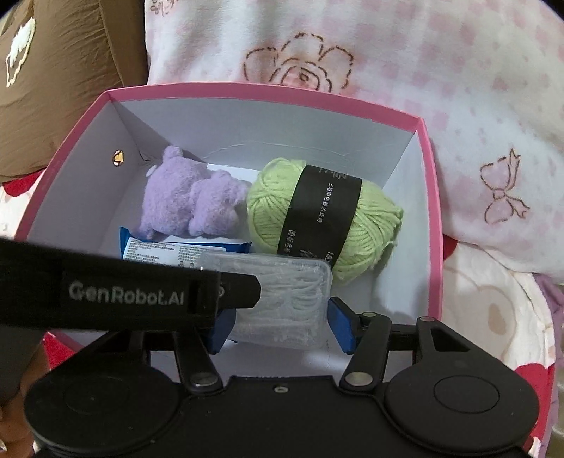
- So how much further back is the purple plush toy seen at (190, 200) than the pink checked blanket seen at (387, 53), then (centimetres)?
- Something like 6.4 cm.
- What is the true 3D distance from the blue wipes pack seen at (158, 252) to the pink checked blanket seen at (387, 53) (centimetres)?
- I get 25.1 cm.
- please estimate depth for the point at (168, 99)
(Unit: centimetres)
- About 18.8 cm.
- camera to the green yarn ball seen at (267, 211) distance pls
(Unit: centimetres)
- 17.9 cm, roughly.
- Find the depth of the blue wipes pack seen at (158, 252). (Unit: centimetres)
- Looks like 20.5 cm.
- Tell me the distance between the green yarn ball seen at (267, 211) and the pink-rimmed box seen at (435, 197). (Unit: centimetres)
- It's about 11.0 cm.
